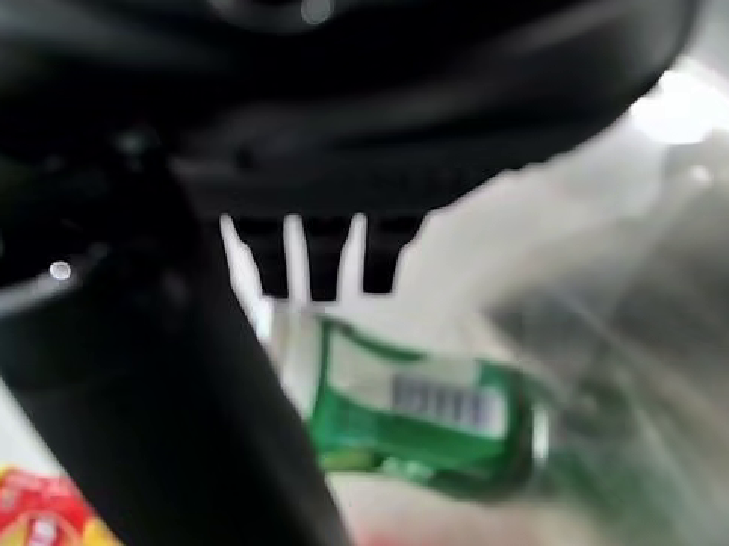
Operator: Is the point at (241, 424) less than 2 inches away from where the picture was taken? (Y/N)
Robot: N
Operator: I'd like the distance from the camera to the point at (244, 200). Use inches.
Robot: Relative to the camera, the point at (244, 200) sits at a depth of 3.1 inches.
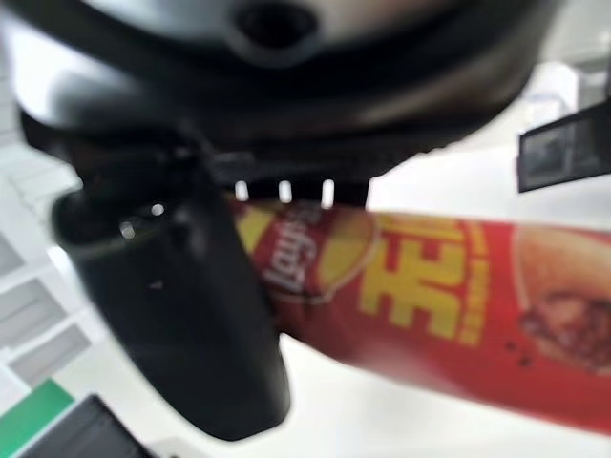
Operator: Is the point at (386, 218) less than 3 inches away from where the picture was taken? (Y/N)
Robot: N
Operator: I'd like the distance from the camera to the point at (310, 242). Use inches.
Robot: Relative to the camera, the point at (310, 242) sits at a depth of 3.4 inches.
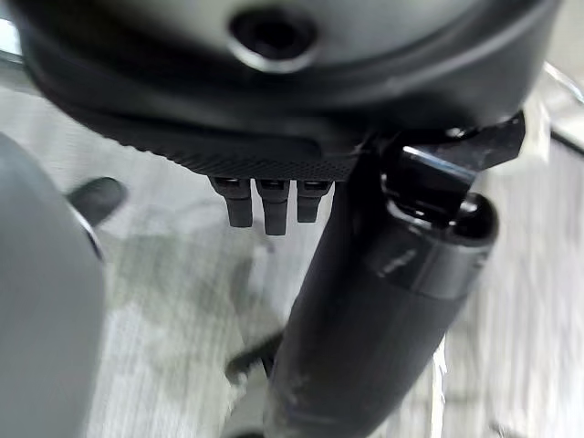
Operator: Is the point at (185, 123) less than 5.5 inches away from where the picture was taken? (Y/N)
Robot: Y
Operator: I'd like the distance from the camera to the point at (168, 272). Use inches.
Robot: Relative to the camera, the point at (168, 272) sits at a depth of 22.5 inches.
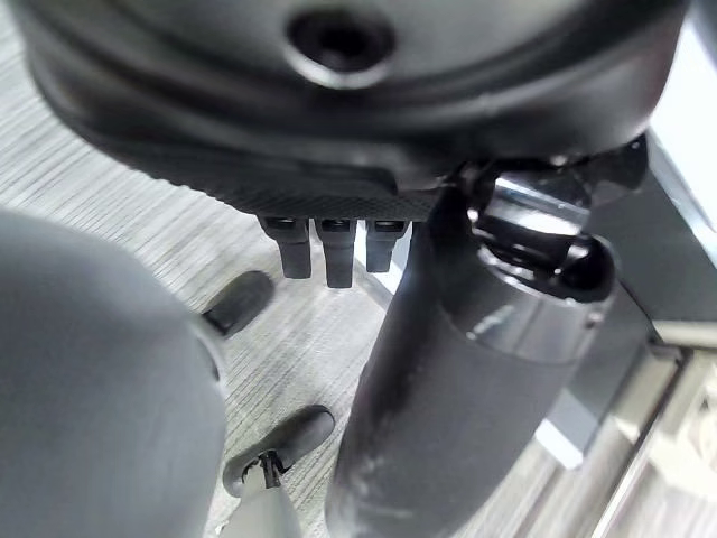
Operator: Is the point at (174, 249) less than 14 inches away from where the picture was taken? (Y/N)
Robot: N
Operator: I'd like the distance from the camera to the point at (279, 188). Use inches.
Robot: Relative to the camera, the point at (279, 188) sits at a depth of 2.8 inches.
